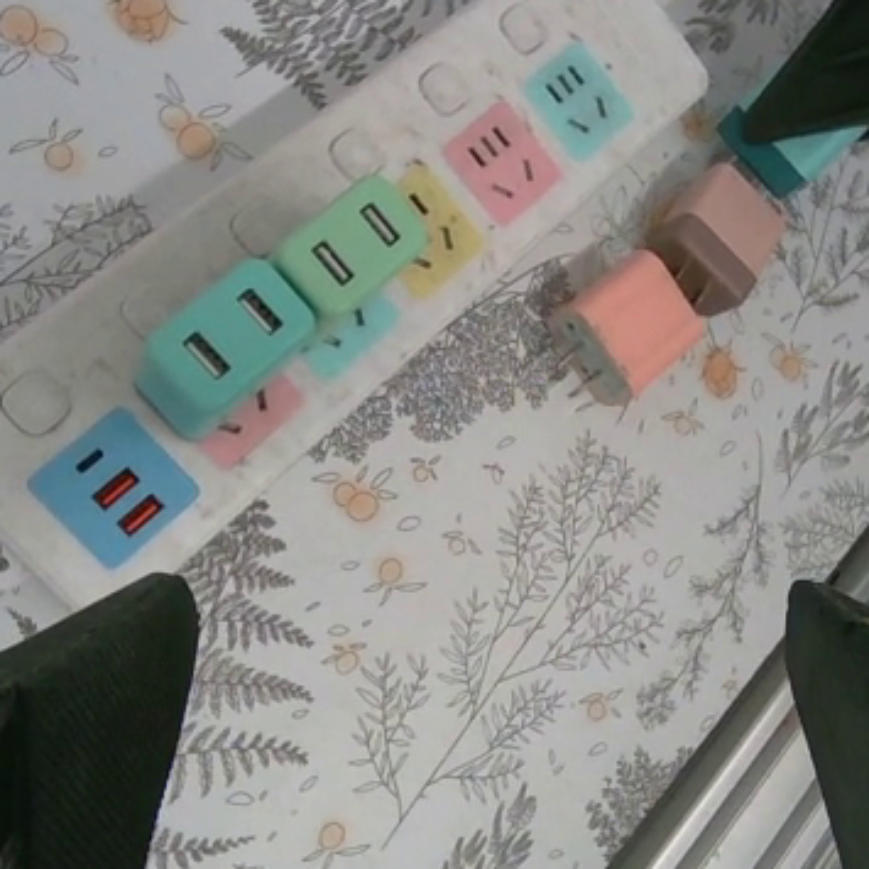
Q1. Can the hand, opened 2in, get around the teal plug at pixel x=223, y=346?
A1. Yep.

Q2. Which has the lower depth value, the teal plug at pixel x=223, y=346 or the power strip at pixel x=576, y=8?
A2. The teal plug.

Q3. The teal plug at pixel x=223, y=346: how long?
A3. Approx. 4.8cm.

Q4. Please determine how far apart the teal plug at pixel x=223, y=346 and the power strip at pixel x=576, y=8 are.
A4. Approx. 20.2cm.

